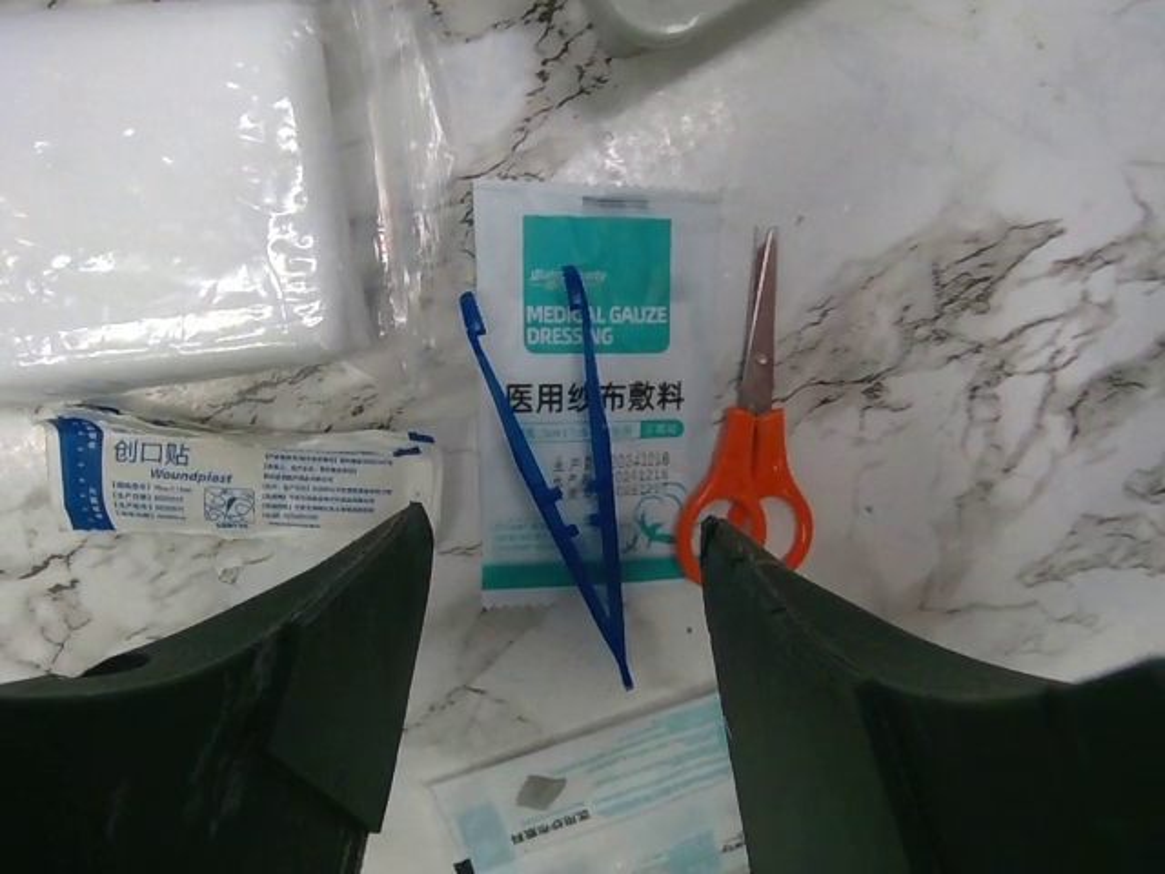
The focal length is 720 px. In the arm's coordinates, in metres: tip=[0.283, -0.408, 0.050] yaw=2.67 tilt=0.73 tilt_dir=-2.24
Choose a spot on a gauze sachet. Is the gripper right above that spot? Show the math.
Gauze sachet: pixel (648, 392)
Spot straight below the gripper: (542, 502)
Gap right in the image ≈ 0.027 m
Gap up in the image ≈ 0.026 m
Image right, in the arm's axes = (cos(yaw), sin(yaw)) = (cos(2.67), sin(2.67)) = (-0.891, 0.454)
Image up, in the arm's axes = (-sin(yaw), cos(yaw)) = (-0.454, -0.891)
Move = gap right × image right + gap up × image up = 0.027 × (-0.891, 0.454) + 0.026 × (-0.454, -0.891) = (-0.036, -0.011) m
New position = tip + move = (0.283, -0.408) + (-0.036, -0.011) = (0.247, -0.419) m
Distance to move = √((-0.036)² + (-0.011)²) = 0.038 m
Lined up (within 0.02 m)? 0.038 ≥ 0.02, so no
